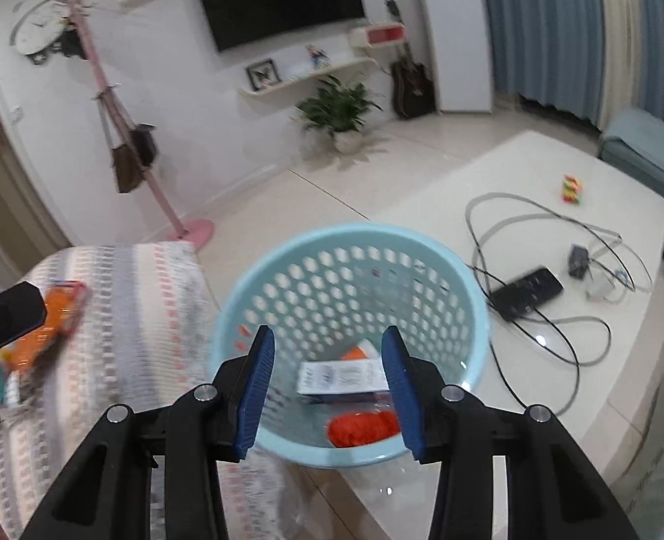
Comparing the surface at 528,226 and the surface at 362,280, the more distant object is the surface at 528,226.
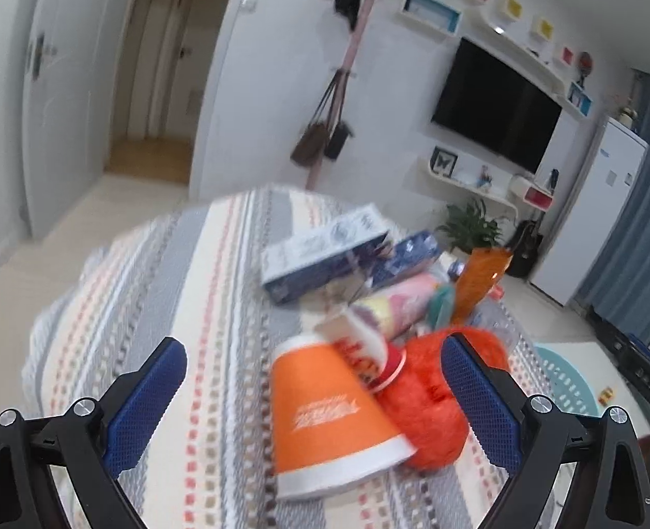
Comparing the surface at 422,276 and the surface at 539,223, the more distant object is the surface at 539,223.
